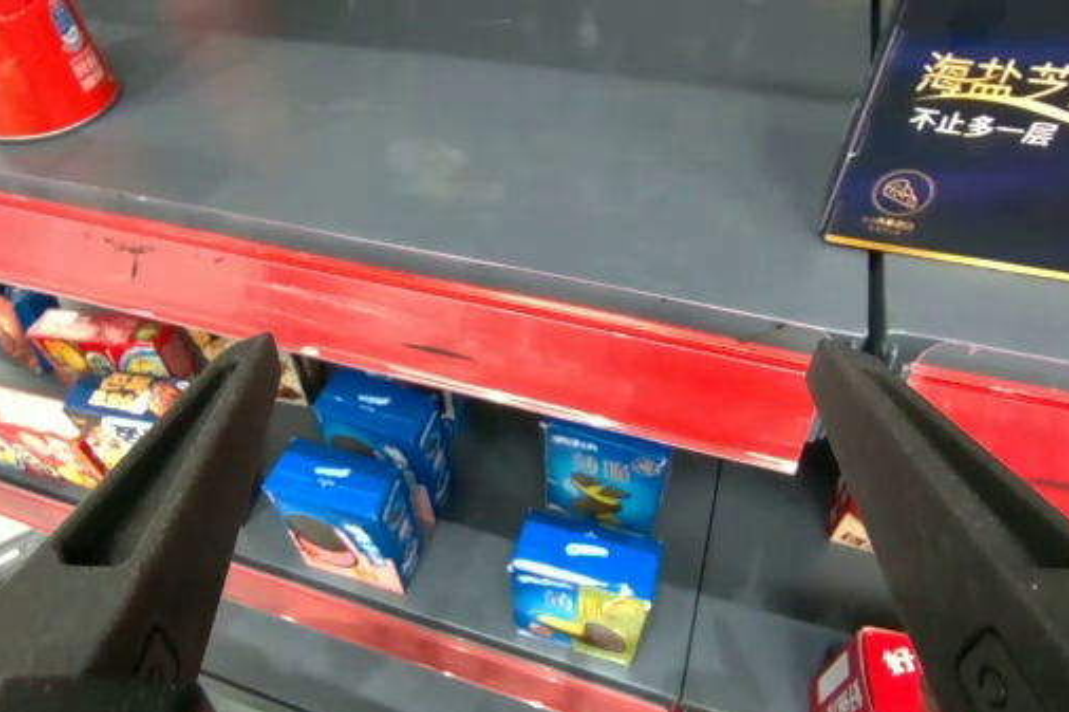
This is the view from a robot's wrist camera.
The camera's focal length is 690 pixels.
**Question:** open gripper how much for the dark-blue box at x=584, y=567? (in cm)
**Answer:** Approximately 10.4 centimeters.

